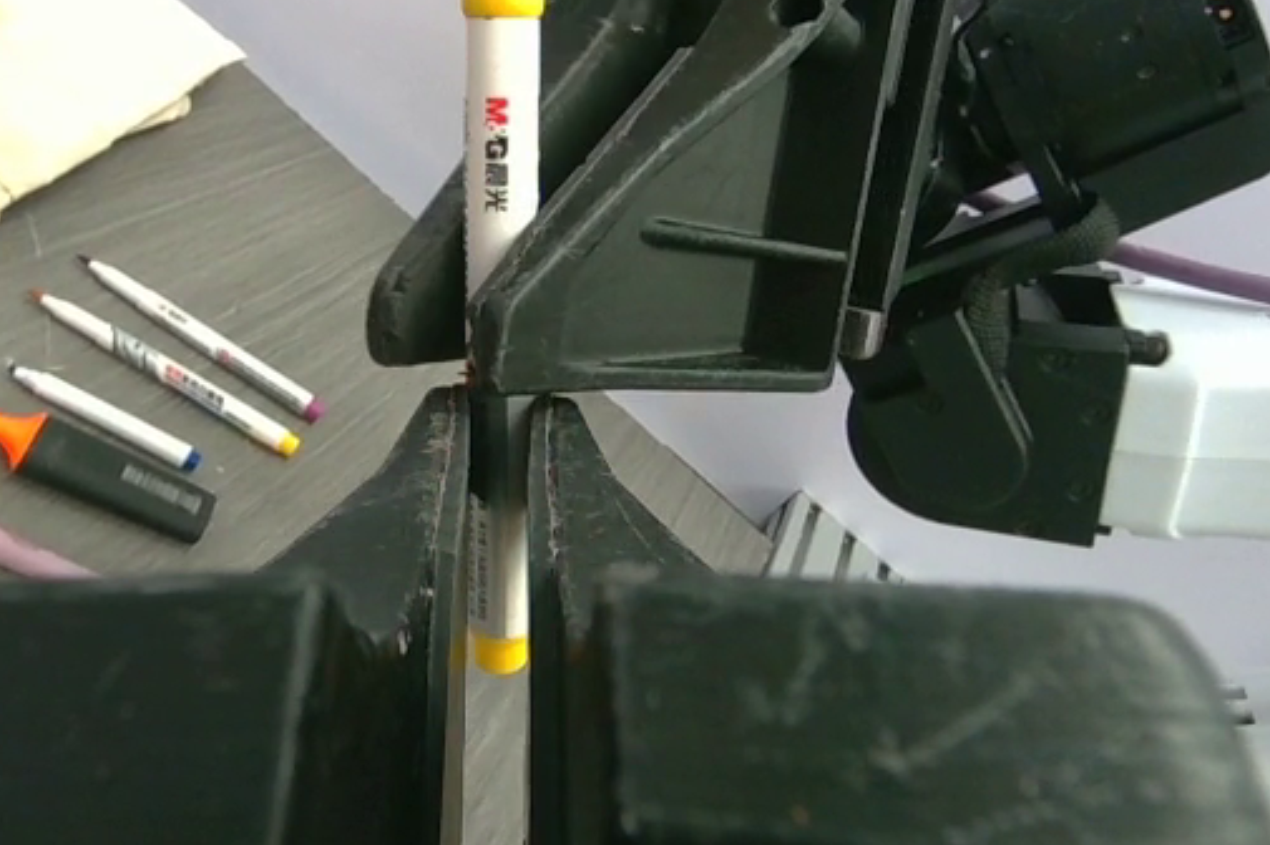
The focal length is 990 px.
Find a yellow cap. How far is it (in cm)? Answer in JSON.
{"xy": [501, 655], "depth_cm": 14.3}
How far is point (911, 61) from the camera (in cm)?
18.4
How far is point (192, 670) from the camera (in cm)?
3.3
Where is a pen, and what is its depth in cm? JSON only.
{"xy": [116, 282], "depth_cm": 45.9}
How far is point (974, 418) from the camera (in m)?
0.24
